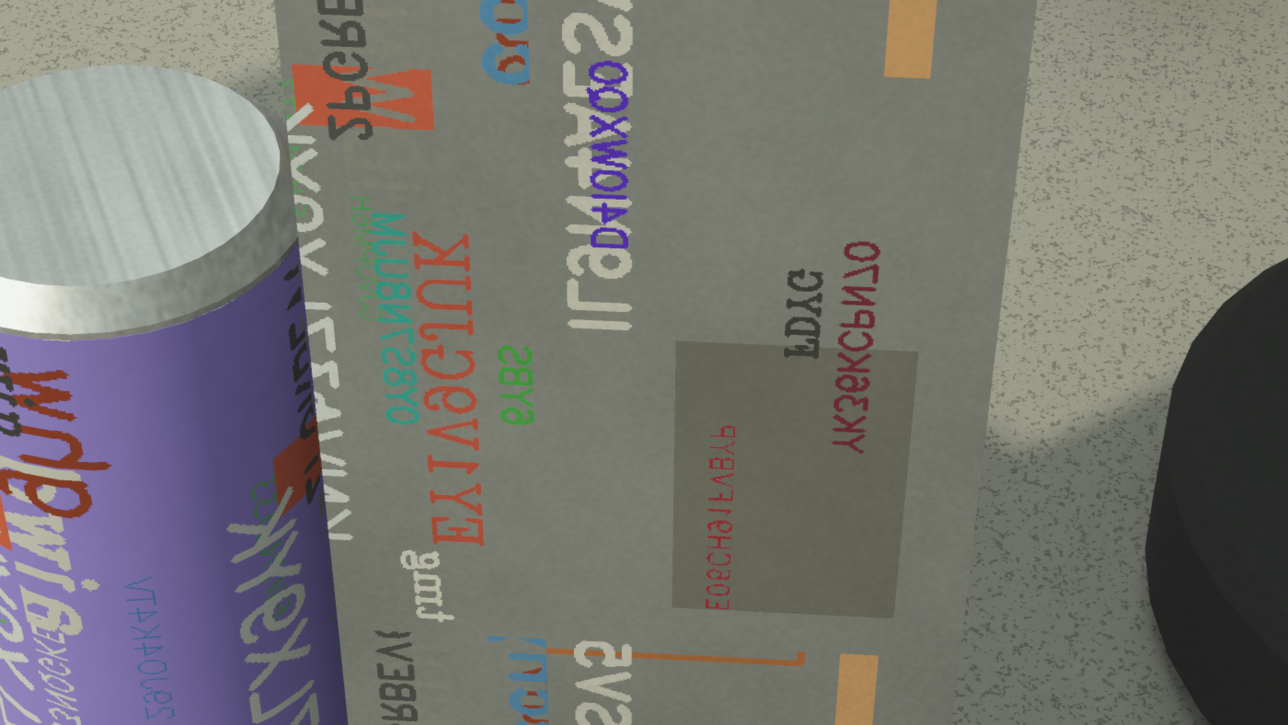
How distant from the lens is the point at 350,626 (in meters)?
0.323

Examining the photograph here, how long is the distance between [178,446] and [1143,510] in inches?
8.23

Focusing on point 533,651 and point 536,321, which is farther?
point 533,651

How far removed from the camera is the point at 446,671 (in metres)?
0.327

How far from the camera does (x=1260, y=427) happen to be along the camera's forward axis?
451mm

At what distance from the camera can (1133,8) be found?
1.982 feet

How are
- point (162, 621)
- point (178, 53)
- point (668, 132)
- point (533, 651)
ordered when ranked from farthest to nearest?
point (178, 53)
point (162, 621)
point (533, 651)
point (668, 132)

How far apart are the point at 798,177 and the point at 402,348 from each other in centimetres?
4.8

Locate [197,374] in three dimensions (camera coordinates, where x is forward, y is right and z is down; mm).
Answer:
(332, -54, 1)

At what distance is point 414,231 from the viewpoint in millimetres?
282

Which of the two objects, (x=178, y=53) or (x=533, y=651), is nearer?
(x=533, y=651)

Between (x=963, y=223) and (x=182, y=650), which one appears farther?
(x=182, y=650)

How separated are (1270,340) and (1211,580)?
55 mm

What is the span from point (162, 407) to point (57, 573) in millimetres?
33

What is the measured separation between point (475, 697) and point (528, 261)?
0.226ft

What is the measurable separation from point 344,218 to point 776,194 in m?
0.045

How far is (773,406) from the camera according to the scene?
0.969ft

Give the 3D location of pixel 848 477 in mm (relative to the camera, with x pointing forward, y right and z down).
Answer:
(302, 23, 13)

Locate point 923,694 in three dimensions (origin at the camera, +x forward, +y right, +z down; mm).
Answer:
(324, 33, 39)

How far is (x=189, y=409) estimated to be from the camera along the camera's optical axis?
1.097 feet

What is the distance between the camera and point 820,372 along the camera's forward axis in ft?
0.957

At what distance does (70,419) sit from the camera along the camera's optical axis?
331 millimetres

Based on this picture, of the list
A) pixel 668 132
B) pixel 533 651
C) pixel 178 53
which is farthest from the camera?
pixel 178 53
